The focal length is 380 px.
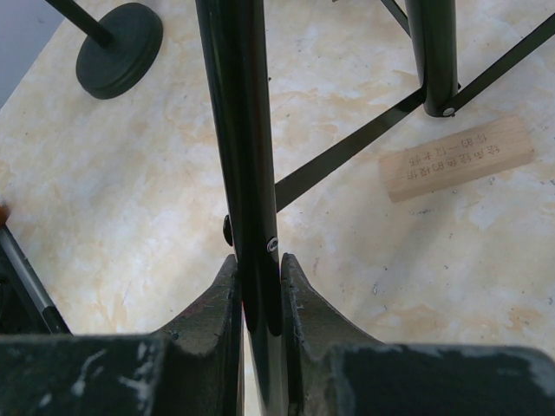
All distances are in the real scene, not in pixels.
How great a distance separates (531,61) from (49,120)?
1.495 ft

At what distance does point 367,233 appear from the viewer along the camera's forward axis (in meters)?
0.226

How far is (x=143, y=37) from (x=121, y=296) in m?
0.251

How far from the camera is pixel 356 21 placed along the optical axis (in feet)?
0.914

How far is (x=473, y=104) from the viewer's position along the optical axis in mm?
222

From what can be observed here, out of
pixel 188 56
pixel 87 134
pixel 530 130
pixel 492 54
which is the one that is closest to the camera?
pixel 530 130

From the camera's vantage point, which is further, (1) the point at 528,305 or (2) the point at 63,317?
(2) the point at 63,317

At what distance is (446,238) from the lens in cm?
20.6

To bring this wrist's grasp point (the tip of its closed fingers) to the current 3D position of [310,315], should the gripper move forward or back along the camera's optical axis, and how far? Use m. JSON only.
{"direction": "back", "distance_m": 0.062}

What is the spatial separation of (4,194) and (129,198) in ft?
0.658

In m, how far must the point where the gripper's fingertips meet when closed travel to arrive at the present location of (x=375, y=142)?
0.131

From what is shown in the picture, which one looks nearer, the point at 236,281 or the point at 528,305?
the point at 236,281

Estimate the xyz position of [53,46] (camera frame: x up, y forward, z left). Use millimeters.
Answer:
(206, 474, 286)

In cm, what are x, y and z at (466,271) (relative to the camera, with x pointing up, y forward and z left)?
(-3.4, 19.6, -9.9)

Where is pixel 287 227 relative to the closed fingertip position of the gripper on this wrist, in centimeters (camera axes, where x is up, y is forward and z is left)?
(0.8, 10.2, -1.1)

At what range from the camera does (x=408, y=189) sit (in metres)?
0.210

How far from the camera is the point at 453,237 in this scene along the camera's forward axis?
0.204 m

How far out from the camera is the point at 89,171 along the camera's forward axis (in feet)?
1.188

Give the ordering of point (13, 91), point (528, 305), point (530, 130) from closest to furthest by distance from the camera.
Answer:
1. point (528, 305)
2. point (530, 130)
3. point (13, 91)

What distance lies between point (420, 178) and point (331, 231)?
62mm

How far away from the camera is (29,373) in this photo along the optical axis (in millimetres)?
31

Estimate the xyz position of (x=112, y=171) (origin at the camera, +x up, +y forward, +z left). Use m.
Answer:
(0.034, 0.348, 0.153)

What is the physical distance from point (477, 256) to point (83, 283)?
300 mm

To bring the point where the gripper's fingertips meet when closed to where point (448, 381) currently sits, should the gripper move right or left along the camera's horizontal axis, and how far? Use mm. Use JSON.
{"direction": "right", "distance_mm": 19}

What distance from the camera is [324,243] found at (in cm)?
23.6

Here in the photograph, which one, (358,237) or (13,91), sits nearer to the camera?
(358,237)

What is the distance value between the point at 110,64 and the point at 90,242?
7.21 inches
